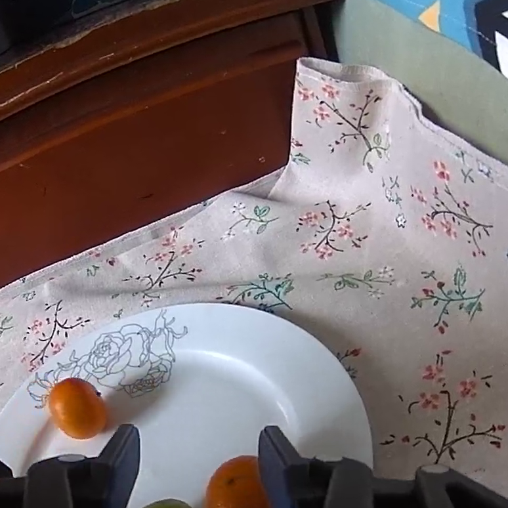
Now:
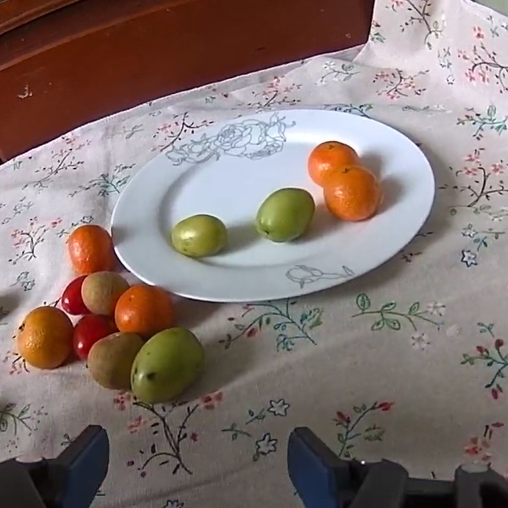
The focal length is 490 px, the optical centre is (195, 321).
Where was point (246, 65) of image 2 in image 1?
[134, 217]
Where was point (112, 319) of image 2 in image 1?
out of view
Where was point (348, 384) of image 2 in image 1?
out of view
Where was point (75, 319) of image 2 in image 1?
out of view
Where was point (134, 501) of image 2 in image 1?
out of view
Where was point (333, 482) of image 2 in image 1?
on the gripper
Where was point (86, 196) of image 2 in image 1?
out of view
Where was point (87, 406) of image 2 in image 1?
out of view
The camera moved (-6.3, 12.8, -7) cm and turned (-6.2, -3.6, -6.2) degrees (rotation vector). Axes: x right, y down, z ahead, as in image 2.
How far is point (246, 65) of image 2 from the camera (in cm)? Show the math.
In image 1: (134, 217)
Lens distortion: too large to triangulate
Estimated depth: about 42.5 cm
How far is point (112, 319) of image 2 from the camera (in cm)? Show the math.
In image 1: out of view, so can't triangulate
Estimated depth: about 26.4 cm
